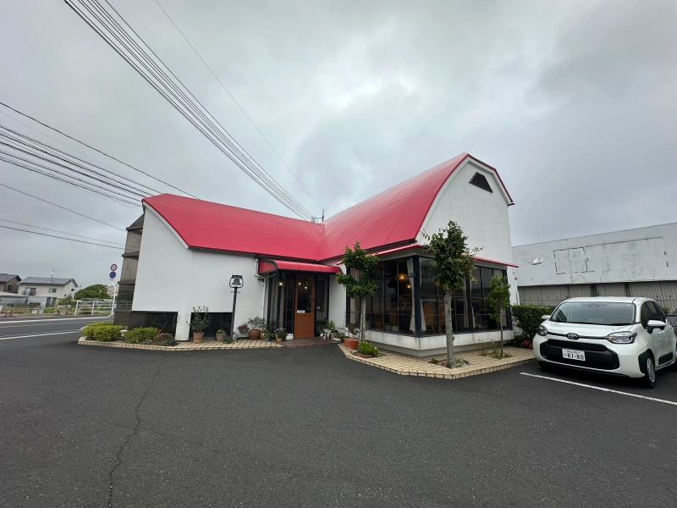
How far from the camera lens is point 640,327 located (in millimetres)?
5062

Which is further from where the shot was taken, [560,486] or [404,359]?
[404,359]

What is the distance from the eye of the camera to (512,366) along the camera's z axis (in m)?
6.54

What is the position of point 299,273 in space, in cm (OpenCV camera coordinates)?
(-151, 75, 1021)

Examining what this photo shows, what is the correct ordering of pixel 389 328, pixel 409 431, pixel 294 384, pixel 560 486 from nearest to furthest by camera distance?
1. pixel 560 486
2. pixel 409 431
3. pixel 294 384
4. pixel 389 328

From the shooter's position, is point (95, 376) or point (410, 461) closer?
point (410, 461)

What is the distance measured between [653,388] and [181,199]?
15024 mm

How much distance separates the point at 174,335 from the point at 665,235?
855 inches

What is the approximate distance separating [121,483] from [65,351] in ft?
26.1

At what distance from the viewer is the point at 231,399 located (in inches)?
162

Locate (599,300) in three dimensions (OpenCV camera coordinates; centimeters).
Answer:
(611, 108, 610)

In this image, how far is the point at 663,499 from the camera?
212 cm

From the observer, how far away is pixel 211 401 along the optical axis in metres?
4.01

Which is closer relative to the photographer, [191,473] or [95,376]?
[191,473]

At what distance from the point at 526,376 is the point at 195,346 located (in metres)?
8.88

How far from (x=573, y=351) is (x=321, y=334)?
7.41m

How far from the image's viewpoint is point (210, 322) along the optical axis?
9336 mm

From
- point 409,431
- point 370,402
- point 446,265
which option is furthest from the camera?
point 446,265

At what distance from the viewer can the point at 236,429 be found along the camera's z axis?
3139mm

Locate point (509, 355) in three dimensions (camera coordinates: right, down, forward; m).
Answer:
(4.99, 2.94, 7.58)

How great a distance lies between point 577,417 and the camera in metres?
3.66

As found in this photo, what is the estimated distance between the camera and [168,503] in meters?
1.94

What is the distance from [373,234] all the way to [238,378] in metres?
6.16
